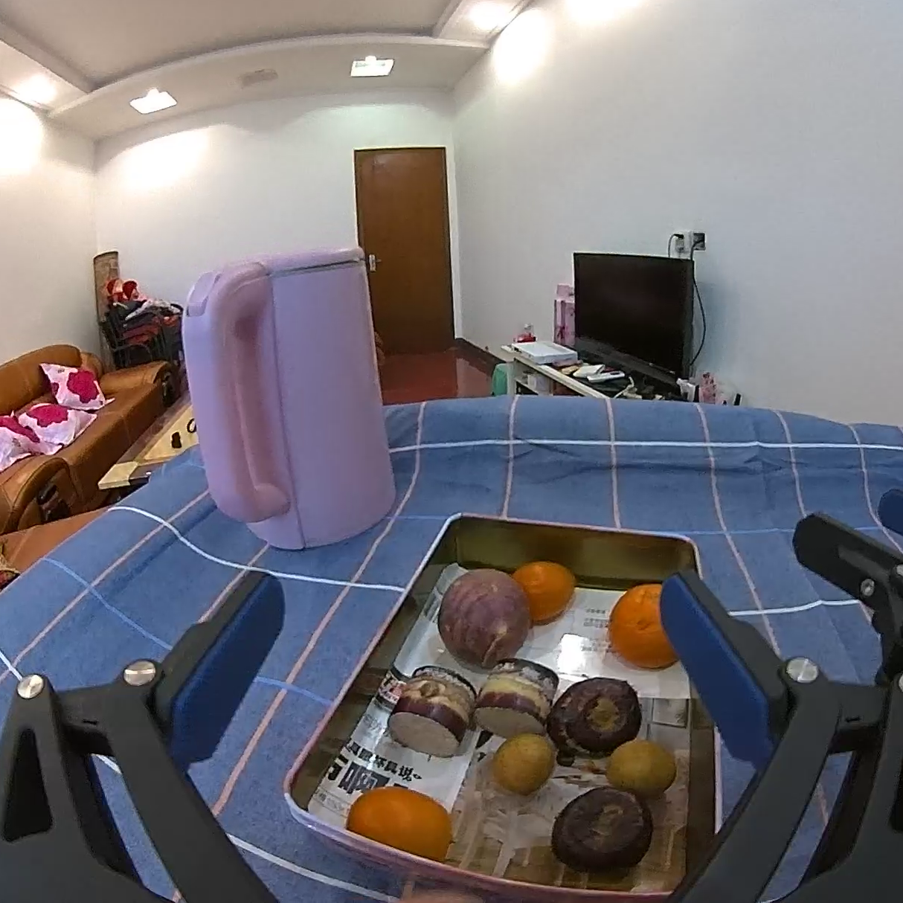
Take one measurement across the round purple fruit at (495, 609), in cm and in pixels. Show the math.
Actual size ≈ 4.6 cm
Endpoints: (441, 641), (525, 593)
Size in pixels = sqrt((525 - 441)^2 + (641 - 593)^2) = 97 px
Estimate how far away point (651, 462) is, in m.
0.365
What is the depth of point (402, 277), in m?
4.017
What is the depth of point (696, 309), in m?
1.526
